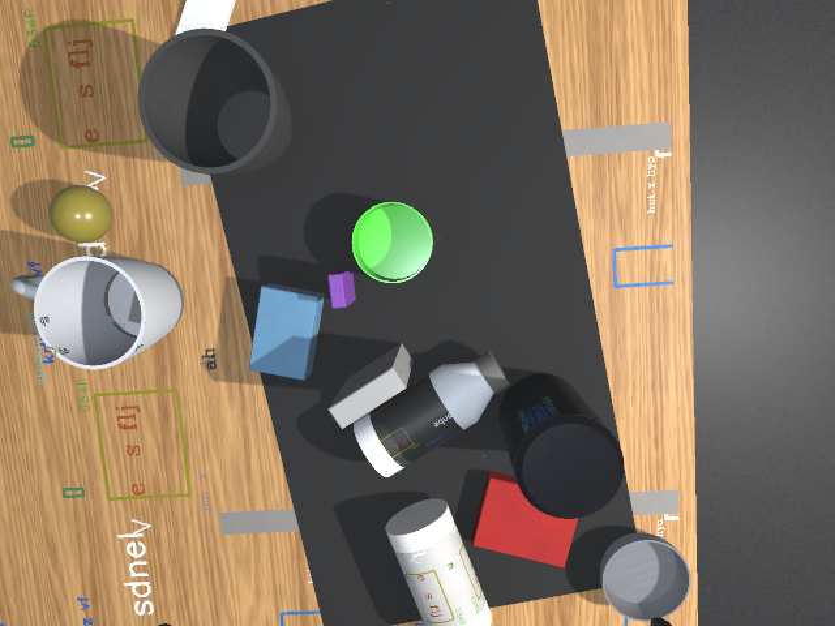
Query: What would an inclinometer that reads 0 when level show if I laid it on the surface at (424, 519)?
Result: 89°
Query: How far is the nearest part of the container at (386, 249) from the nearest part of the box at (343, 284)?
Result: 1 cm
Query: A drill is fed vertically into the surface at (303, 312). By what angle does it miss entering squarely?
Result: 0°
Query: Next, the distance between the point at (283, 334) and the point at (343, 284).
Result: 7 cm
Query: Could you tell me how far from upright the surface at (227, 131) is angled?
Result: 90°
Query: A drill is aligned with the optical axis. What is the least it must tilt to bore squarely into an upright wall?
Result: 82°
